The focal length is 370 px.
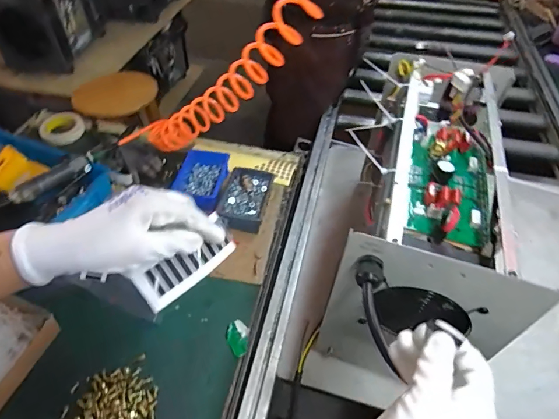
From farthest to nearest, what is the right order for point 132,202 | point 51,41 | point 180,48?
point 180,48 → point 51,41 → point 132,202

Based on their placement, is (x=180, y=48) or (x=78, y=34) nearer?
(x=78, y=34)

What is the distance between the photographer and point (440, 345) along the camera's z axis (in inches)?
11.95

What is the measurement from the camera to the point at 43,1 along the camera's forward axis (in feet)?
4.434

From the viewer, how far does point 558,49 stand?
1.458 metres

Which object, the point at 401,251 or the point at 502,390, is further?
the point at 502,390

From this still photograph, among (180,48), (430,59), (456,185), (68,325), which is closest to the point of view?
(456,185)

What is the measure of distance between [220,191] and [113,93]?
2.665 feet

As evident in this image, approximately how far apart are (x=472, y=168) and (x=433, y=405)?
0.390 meters

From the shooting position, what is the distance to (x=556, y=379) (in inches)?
24.79

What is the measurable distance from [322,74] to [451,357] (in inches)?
36.91

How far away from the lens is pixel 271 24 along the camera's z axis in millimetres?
569

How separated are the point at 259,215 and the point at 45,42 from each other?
139.9 centimetres

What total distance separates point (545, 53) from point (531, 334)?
1300 millimetres

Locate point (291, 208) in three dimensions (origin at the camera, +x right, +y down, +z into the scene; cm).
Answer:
(2.3, -0.3, 83.7)

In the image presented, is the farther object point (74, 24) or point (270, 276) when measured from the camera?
point (74, 24)

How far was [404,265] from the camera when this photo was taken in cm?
41.6

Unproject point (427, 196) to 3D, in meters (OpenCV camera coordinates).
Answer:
(0.190, -0.017, 0.503)

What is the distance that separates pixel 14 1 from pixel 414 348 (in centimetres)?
177.9

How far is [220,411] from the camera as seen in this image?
0.548 meters

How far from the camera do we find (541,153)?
3.622 feet

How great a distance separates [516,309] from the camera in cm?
40.6

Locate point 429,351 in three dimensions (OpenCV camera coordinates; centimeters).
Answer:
(11.4, 10.9, 30.2)
